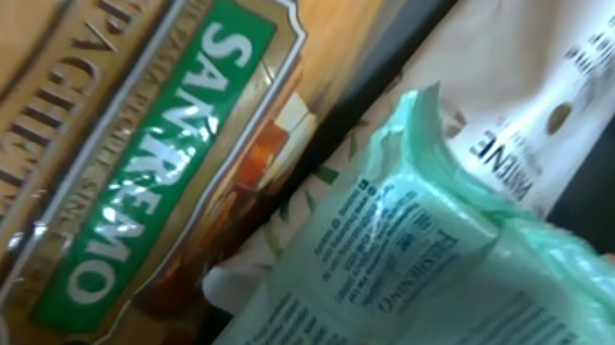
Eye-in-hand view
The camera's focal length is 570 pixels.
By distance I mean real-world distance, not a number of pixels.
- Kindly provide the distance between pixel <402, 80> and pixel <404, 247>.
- 4.6cm.
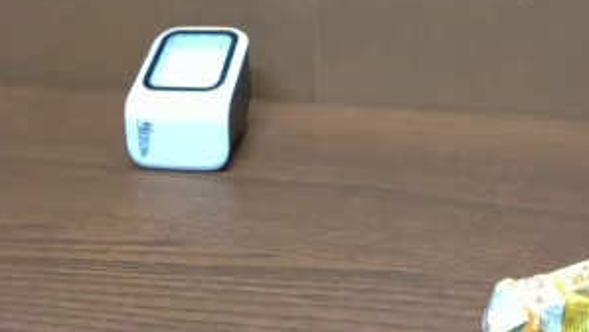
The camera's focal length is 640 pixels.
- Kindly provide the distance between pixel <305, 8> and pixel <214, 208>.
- 23.6cm.
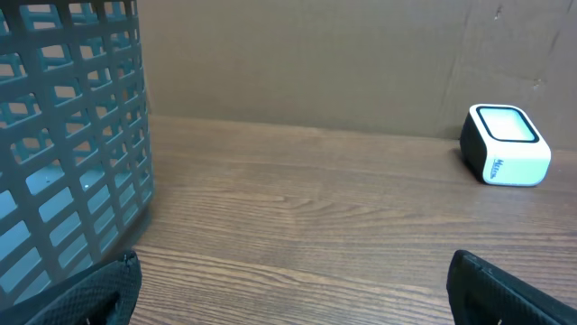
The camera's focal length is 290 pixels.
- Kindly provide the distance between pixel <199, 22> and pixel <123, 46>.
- 38.1cm.
